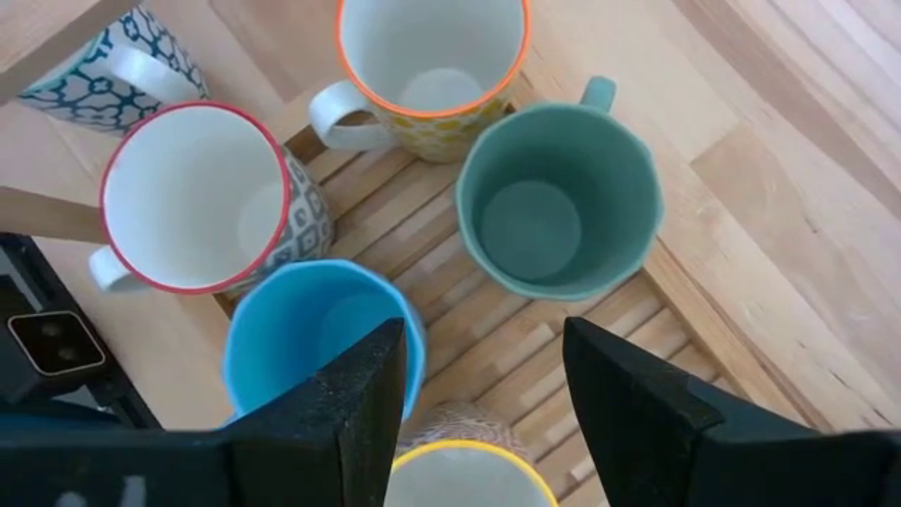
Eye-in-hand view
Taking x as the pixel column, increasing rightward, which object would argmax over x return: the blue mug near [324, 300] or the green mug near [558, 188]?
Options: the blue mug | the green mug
the green mug

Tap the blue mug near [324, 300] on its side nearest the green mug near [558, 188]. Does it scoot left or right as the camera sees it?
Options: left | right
left

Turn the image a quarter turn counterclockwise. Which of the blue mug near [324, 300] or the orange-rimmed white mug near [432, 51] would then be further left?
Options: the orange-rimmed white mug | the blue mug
the orange-rimmed white mug

